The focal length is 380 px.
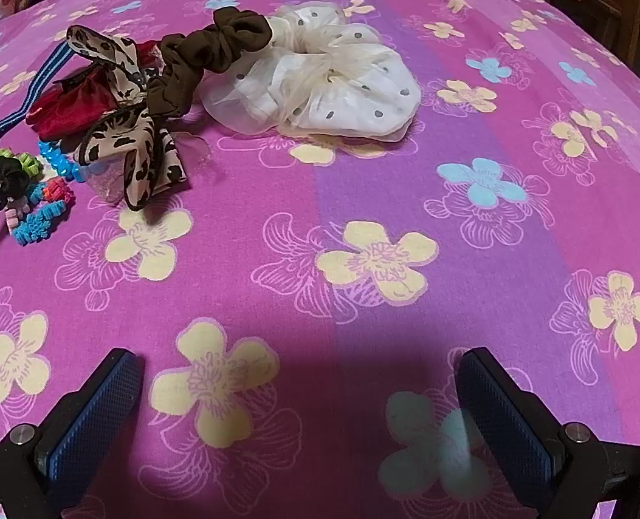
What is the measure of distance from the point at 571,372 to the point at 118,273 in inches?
6.97

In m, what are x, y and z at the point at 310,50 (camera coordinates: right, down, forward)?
(-0.004, -0.117, 0.187)

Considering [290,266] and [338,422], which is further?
[290,266]

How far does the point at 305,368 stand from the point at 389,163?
0.333 ft

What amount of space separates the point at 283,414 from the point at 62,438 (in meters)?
0.064

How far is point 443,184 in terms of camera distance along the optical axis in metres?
0.162

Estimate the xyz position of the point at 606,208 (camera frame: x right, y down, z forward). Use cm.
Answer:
(15.9, -2.6, 16.1)

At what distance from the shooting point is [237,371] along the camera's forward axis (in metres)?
0.113

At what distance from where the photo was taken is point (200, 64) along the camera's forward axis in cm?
14.4

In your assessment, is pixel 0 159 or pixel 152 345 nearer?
pixel 152 345

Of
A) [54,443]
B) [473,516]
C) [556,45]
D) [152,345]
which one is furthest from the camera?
[556,45]

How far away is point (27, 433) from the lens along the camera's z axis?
0.060 meters

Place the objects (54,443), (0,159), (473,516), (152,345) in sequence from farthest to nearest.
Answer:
(0,159), (152,345), (473,516), (54,443)

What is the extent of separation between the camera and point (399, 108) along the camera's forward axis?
6.40 inches

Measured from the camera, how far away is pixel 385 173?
0.164 metres

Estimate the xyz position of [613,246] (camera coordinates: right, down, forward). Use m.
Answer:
(0.150, -0.005, 0.148)

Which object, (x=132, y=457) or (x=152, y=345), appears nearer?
(x=132, y=457)

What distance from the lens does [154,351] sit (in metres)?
0.114

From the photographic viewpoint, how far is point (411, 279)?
134mm

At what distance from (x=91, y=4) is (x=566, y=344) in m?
0.583

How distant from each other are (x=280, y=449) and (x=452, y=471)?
0.053 metres

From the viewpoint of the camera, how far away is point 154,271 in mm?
131

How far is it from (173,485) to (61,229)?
12.0 cm
